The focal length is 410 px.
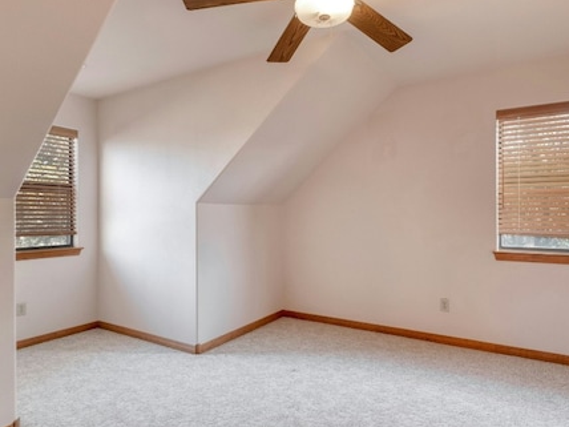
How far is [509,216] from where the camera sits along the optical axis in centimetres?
333

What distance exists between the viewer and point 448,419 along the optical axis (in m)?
2.33

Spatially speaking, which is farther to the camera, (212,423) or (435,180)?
(435,180)

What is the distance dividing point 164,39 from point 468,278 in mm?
3052

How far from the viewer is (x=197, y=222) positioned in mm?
3539

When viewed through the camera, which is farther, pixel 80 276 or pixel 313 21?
pixel 80 276

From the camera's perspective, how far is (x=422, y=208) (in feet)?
12.2

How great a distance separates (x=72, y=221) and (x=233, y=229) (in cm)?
160

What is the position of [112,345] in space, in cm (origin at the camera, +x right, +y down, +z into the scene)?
(-152, 117, 370)

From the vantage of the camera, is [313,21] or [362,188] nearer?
[313,21]

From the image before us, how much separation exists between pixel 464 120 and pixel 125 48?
9.04 ft

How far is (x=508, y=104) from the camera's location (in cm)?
328

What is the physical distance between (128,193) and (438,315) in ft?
10.2

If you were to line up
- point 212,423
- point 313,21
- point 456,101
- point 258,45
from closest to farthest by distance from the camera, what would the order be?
point 313,21
point 212,423
point 258,45
point 456,101

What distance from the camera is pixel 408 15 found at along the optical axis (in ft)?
8.17

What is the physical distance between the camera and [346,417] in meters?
2.38

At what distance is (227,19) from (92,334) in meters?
3.15

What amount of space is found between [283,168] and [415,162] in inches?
48.0

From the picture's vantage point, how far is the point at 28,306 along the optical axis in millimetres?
3754

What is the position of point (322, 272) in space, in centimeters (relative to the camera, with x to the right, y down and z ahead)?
(41, 62, 435)

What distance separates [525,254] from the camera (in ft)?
10.5

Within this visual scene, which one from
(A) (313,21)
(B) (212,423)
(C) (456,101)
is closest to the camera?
(A) (313,21)

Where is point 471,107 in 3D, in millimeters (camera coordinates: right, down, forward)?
(1595, -905, 3449)
